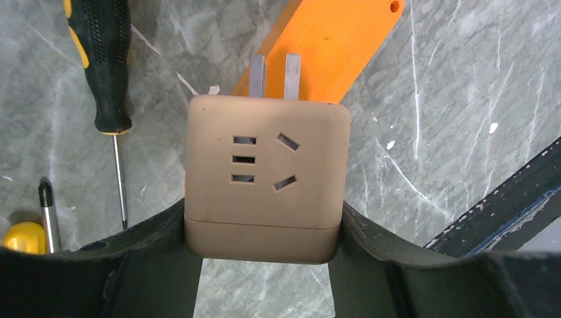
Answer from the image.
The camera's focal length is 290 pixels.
Question: How far forward must the end effector still travel before its fingertips draw even with the flat orange power strip at (331, 46)? I need it in millimetres. Leave out the unit.
Answer: 61

Question: Are the gripper fingertips closer than 100 mm to the tan square plastic socket block at (267, 166)? (Y/N)
Answer: Y

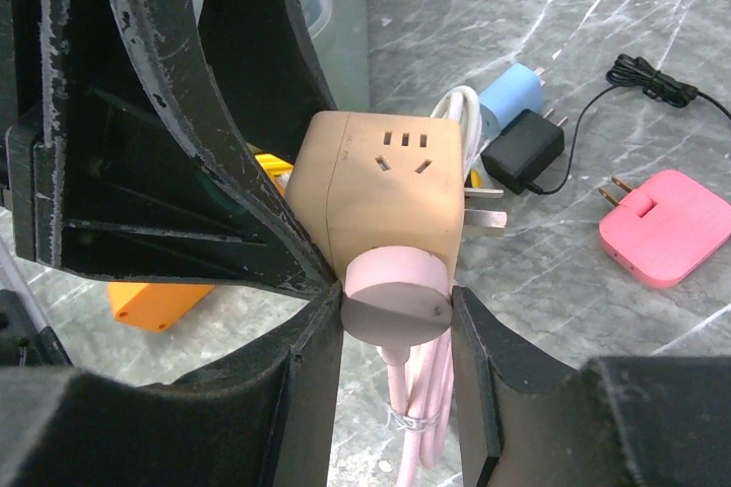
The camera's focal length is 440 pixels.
Question: How far forward must the end effector still travel before its fingertips draw even with the blue adapter at (514, 91)? I need it in millimetres. Leave out the unit.
Answer: 195

Question: Are the gripper fingertips closer than 460 mm to the pink charger at (668, 226)? (Y/N)
Answer: Y

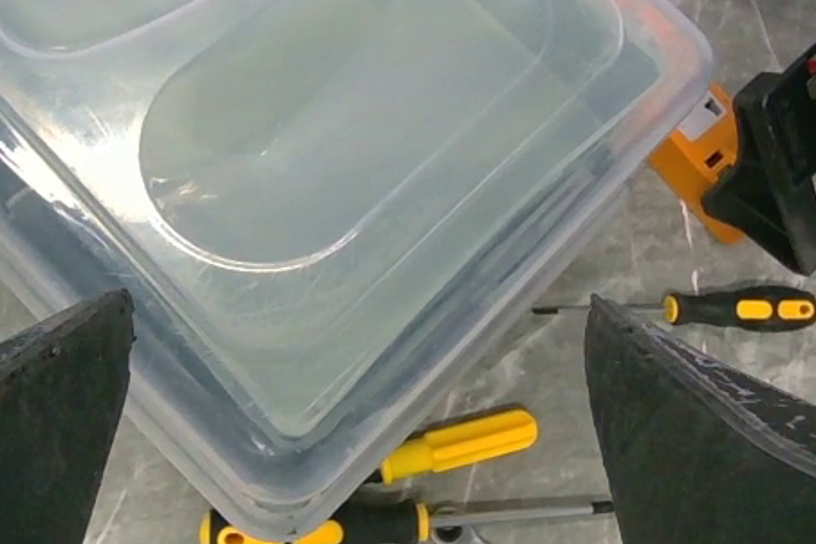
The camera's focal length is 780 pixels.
Question: How far forward must the end effector still travel before its fingertips draw even with the bin at (221, 49)? I need it in millimetres. Leave out the unit.
Answer: 86

